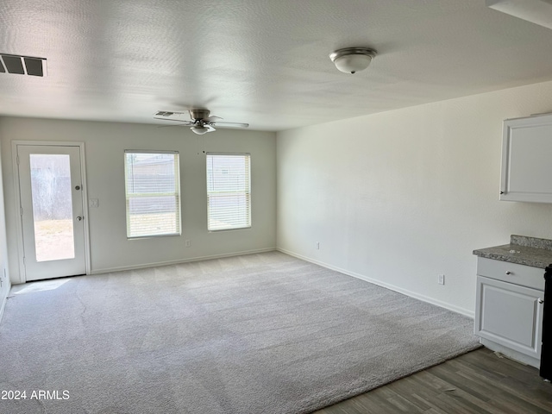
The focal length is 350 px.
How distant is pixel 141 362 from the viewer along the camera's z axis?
311 cm

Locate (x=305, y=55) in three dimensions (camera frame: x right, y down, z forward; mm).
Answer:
(211, -1075, 2521)

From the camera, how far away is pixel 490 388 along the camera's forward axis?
8.87 feet

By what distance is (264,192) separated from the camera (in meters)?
7.40

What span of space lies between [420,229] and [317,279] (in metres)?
1.76

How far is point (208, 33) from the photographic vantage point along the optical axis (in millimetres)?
2076

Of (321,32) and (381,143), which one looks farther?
(381,143)

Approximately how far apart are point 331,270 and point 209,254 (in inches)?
94.7

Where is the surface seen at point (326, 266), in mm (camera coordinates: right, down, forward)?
(882, 1048, 6207)

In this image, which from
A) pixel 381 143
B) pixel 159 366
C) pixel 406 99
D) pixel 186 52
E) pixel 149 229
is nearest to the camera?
pixel 186 52

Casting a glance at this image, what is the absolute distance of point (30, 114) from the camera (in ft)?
16.3

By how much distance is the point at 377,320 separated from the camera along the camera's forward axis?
3949 mm

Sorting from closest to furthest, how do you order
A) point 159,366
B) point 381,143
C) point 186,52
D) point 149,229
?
point 186,52 → point 159,366 → point 381,143 → point 149,229

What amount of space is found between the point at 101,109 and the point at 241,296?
10.0 feet

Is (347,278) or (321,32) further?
(347,278)

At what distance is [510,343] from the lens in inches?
121

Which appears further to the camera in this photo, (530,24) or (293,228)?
(293,228)

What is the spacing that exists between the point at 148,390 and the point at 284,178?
5103mm

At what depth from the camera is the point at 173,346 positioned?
11.2 ft

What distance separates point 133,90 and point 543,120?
3.77m

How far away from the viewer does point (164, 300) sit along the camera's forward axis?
15.3 feet

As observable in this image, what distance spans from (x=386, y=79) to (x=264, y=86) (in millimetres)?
1133

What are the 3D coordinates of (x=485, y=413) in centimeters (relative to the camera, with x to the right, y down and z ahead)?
(143, 141, 242)
